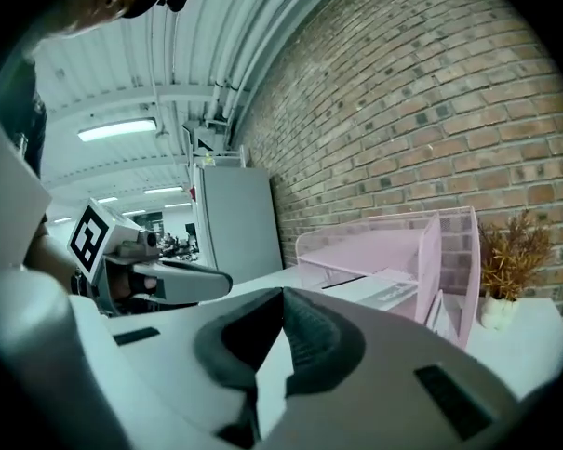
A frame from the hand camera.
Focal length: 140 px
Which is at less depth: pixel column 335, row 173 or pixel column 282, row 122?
Pixel column 335, row 173
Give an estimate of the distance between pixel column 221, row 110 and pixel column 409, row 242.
219.1 centimeters
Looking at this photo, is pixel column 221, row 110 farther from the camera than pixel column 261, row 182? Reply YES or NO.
YES
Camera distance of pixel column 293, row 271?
82.9 centimeters
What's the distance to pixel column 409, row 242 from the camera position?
22.6 centimeters
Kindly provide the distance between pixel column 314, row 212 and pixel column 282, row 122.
70.7 centimeters
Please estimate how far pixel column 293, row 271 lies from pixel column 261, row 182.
67.7 centimeters
